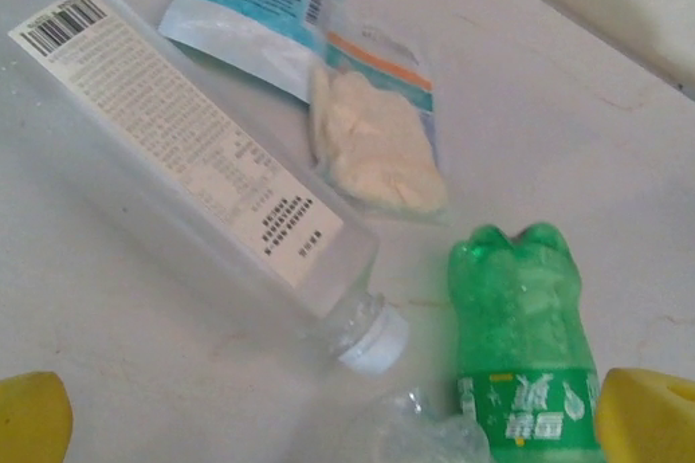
Suppose a coordinate system puts the green bottle at pixel (523, 350) at a higher x than the small snack packet at pixel (376, 128). Toward which image side, left or right, does x increase?
[1] right
[2] left
1
In a coordinate system for this image where y increases upward, would the small snack packet at pixel (376, 128) get a lower y value than the green bottle at pixel (523, 350)?
[1] yes
[2] no
2
Which way should the green bottle at pixel (523, 350) be pushed to move it toward the middle of the photo, right or left?
[1] left
[2] right
1
